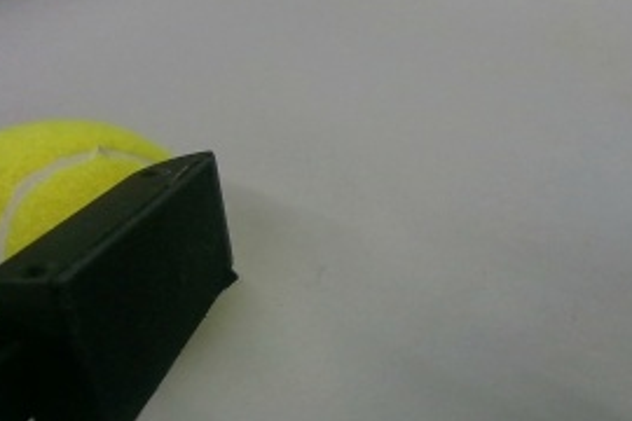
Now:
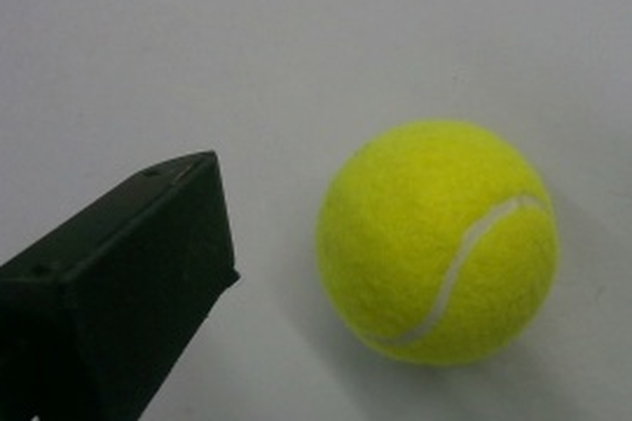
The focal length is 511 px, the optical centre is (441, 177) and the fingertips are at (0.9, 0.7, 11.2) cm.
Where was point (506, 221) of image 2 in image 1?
[76, 168]
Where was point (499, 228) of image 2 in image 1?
[63, 174]
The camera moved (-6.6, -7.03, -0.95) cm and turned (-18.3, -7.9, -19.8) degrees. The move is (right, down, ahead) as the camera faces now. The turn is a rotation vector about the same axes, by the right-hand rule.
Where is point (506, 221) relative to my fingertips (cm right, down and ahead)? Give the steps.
Match in image 1: (76, 168)
Lens distortion: small
Corrected for the turn = (76, 168) rotated by (18.3, 7.9, 19.8) degrees = (197, -107)
Parallax in y = -107 - 221 = -328 px
Pixels from centre = -107 - 177 = -284 px
Depth = (focal length × move down - pixels from centre × move ahead) / parallax = (511 × (-7.03) - (-284) × (-0.95)) / (-328) = (-3592.33 - 269.8) / (-328) = -3862.13 / (-328) = 11.8 cm
Right of the camera = (x - centre x) × depth / focal length = (506 - 441) × 11.8 / 511 = 1.5 cm
Down from the camera = (y - centre y) × depth / focal length = (221 - 177) × 11.8 / 511 = 1.0 cm
Offset = (right, down, depth) - fingertips = (1.5, 1.0, 11.8) - (0.9, 0.7, 11.2) = (0.6, 0.3, 0.6) cm
Would the fingertips close on that exact spot? yes
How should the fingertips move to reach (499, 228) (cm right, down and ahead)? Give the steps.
Match in image 1: (63, 174)
Lens distortion: small
Corrected for the turn = (63, 174) rotated by (18.3, 7.9, 19.8) degrees = (184, -105)
Parallax in y = -105 - 228 = -333 px
Pixels from centre = -105 - 177 = -282 px
Depth = (focal length × move down - pixels from centre × move ahead) / parallax = (511 × (-7.03) - (-282) × (-0.95)) / (-333) = (-3592.33 - 267.9) / (-333) = -3860.23 / (-333) = 11.6 cm
Right of the camera = (x - centre x) × depth / focal length = (499 - 441) × 11.6 / 511 = 1.3 cm
Down from the camera = (y - centre y) × depth / focal length = (228 - 177) × 11.6 / 511 = 1.2 cm
Offset = (right, down, depth) - fingertips = (1.3, 1.2, 11.6) - (0.9, 0.7, 11.2) = (0.4, 0.5, 0.4) cm
Would the fingertips close on that exact spot? yes
